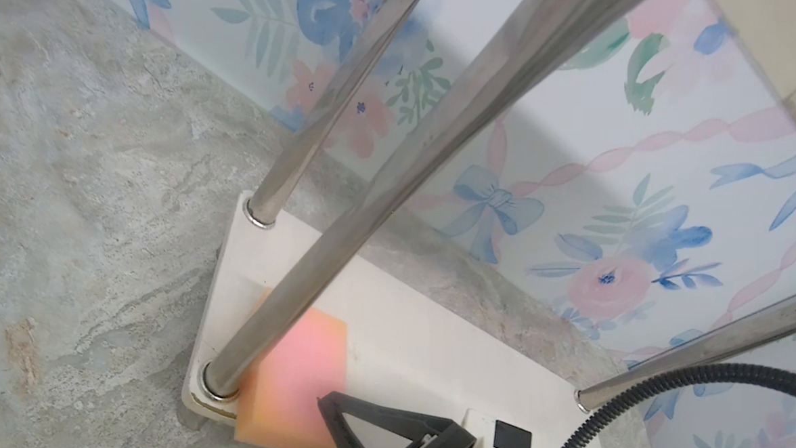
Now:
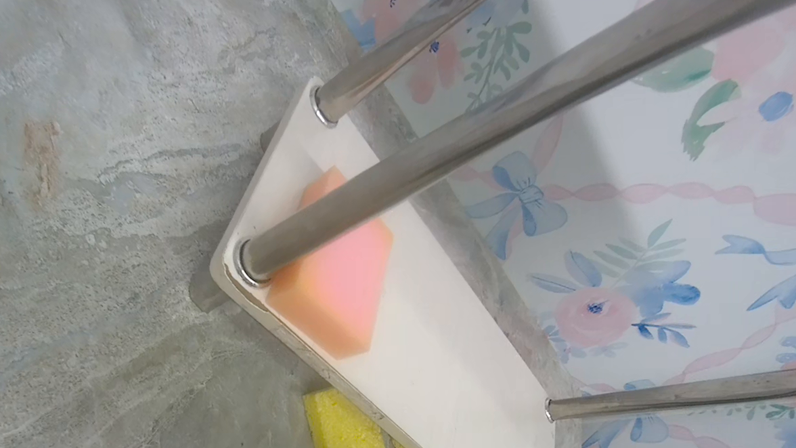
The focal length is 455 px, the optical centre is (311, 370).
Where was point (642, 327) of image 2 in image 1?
[664, 280]
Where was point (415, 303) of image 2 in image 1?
[397, 353]
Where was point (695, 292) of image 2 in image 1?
[705, 231]
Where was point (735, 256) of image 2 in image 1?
[732, 184]
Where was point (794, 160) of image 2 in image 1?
[753, 79]
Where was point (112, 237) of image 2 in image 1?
[97, 396]
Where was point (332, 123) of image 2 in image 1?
[269, 224]
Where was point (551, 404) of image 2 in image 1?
[581, 395]
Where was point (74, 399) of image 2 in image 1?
out of view
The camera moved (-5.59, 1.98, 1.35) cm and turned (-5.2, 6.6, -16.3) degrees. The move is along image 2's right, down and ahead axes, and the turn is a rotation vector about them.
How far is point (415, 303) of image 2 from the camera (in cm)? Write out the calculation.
Match in image 1: (397, 353)
Lens distortion: small
With the camera's turn undone = (397, 353) rotated by (5.2, -6.6, 16.3) degrees = (352, 330)
Disparity in x = 352 − 415 = -63 px
Pixels from centre = 352 − 311 = 41 px
Depth = (focal length × move right − pixels from centre × move ahead) ÷ disparity = (455 × (-5.59) − 41 × 1.35) ÷ (-63) = (-2543.45 − 55.35) ÷ (-63) = -2598.8 ÷ (-63) = 41.3 cm
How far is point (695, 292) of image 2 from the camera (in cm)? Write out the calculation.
Match in image 1: (705, 231)
Lens distortion: small, but non-square pixels can throw off triangulation
Depth by eye ≈ 69.3 cm
